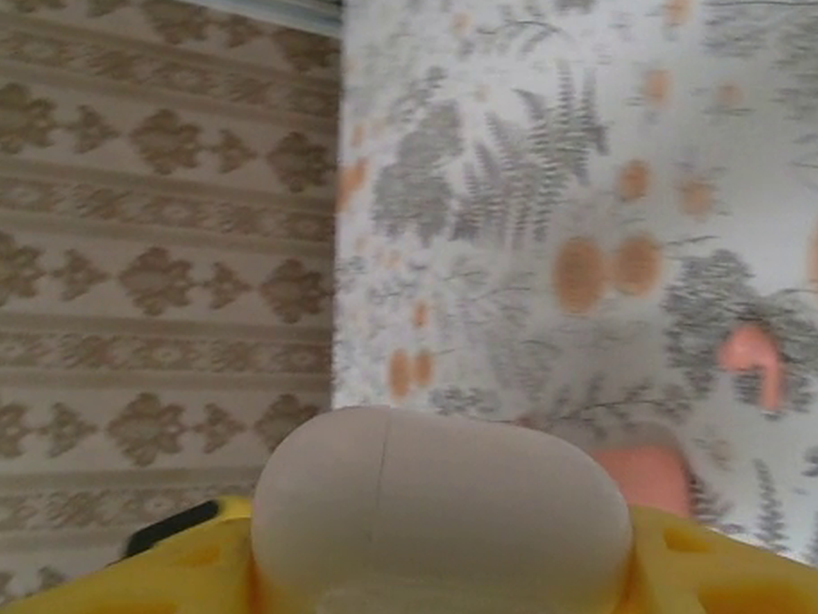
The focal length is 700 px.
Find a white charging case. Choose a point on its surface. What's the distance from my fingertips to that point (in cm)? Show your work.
Where the fingertips would meet: at (432, 550), depth ≈ 9.3 cm
White charging case: at (441, 554), depth ≈ 7.8 cm
Forward = object depth − fingertip depth = 7.8 − 9.3 = -1.5 cm
Right of the fingertips ≈ 0.1 cm
Down from the fingertips ≈ -0.6 cm
Straight-line distance = √(forward² + right² + down²) = √((-1.5)² + 0.1² + (-0.6)²) = 1.6 cm
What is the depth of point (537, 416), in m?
0.38
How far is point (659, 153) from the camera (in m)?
0.31
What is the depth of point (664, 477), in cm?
27.6
